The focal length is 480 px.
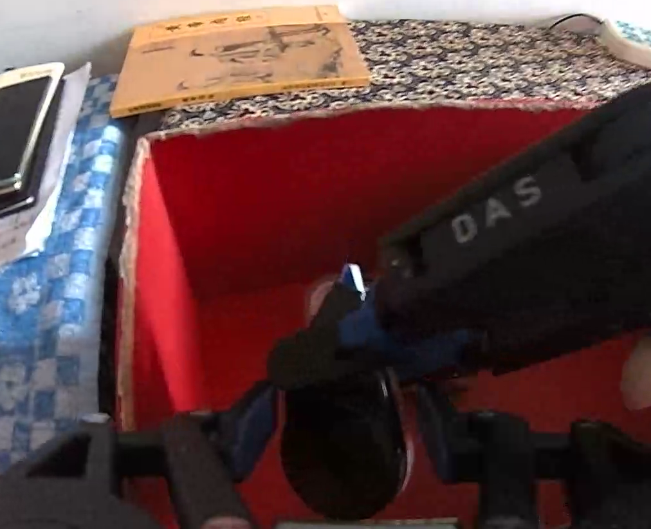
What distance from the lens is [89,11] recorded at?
453 millimetres

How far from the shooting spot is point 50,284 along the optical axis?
30.4 cm

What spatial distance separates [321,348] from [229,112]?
12.61 inches

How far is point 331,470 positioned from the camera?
14.0 cm

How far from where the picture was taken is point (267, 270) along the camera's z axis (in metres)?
0.263

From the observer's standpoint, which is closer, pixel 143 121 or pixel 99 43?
pixel 143 121

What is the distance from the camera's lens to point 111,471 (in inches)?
3.05

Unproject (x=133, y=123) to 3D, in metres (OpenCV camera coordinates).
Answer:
(-0.188, -0.135, 0.425)

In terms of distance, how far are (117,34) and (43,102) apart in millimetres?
144

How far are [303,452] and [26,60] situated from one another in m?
0.585

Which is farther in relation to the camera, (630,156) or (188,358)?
(188,358)

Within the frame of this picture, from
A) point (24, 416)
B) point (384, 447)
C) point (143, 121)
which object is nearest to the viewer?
point (384, 447)

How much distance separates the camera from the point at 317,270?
273 millimetres

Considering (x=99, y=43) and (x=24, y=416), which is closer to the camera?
(x=24, y=416)

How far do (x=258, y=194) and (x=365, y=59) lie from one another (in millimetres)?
308

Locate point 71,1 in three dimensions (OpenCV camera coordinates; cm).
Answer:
(-30.1, -30.1, 43.5)

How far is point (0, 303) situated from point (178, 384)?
0.215 metres

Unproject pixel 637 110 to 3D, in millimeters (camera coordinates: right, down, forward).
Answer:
(54, -28, 68)

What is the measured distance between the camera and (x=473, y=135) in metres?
0.220

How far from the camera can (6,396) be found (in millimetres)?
252

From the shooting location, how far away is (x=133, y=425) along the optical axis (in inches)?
4.54

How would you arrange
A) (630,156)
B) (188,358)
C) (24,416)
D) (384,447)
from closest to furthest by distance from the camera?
(630,156)
(384,447)
(188,358)
(24,416)

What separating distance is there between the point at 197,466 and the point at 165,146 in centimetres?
14.4
